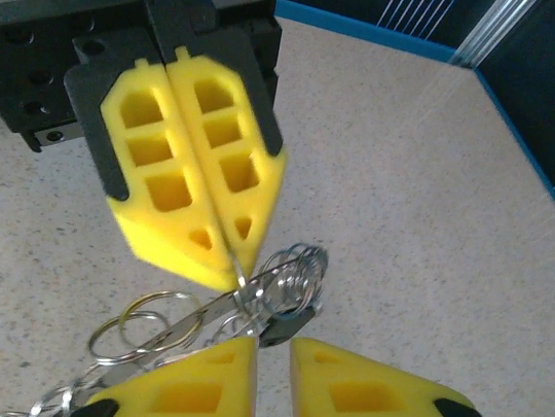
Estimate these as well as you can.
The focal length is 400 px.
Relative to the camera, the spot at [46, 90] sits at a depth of 0.123m.
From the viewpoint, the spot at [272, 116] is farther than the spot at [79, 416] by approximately 0.057m.
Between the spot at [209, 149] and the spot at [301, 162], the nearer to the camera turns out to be the spot at [209, 149].
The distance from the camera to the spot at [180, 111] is 0.109m.
